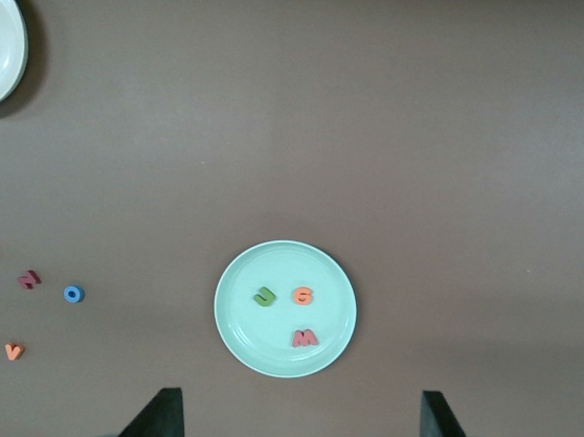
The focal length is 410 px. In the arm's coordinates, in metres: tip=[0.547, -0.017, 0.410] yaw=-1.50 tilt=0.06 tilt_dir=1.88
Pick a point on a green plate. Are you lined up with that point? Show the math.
Green plate: pixel (241, 314)
Where the gripper would land: (338, 257)
Offset right in the image ≈ -0.141 m
Offset up in the image ≈ -0.082 m
Image right, in the arm's axes = (cos(yaw), sin(yaw)) = (cos(-1.50), sin(-1.50)) = (0.071, -0.997)
Image up, in the arm's axes = (-sin(yaw), cos(yaw)) = (0.997, 0.071)
Move = offset right × image right + offset up × image up = -0.141 × (0.071, -0.997) + (-0.082) × (0.997, 0.071) = (-0.092, 0.135) m
Goal = tip + move = (0.547, -0.017) + (-0.092, 0.135) = (0.455, 0.118) m
Length of the move = √((-0.092)² + 0.135²) = 0.163 m
Lined up (within 0.02 m)? 0.163 ≥ 0.02, so no
